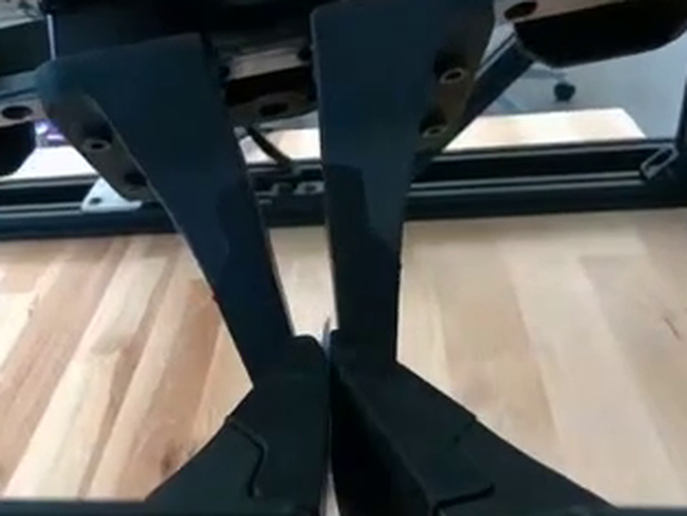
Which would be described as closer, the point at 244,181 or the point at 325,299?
the point at 244,181

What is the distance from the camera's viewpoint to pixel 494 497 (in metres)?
0.061

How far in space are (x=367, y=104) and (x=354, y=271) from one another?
1.09 inches

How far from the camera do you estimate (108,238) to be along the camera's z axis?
545 millimetres

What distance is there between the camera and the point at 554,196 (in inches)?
20.64

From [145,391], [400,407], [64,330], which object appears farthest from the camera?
[64,330]

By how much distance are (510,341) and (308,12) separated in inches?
12.41

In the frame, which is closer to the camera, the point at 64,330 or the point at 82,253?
the point at 64,330

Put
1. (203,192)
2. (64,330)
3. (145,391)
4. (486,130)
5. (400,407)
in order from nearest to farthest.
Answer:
(400,407)
(203,192)
(145,391)
(64,330)
(486,130)

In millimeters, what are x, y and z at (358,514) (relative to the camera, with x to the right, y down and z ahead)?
(2, 31, 88)

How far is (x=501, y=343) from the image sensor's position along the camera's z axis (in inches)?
16.28

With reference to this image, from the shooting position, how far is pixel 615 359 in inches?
15.69

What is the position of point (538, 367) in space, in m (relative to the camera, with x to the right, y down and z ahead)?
(0.102, 0.058, 0.396)

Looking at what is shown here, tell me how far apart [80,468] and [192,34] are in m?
0.287

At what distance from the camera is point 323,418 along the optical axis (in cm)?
7.7

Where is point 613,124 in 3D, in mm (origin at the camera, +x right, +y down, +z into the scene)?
(231, -117, 644)

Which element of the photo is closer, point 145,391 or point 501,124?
point 145,391

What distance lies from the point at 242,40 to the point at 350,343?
0.204ft

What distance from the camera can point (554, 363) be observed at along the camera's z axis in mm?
398

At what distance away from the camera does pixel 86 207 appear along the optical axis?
1.774 feet

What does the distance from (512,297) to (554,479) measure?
392mm

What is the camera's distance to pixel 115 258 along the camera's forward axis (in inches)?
20.40

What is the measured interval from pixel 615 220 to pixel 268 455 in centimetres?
49.2
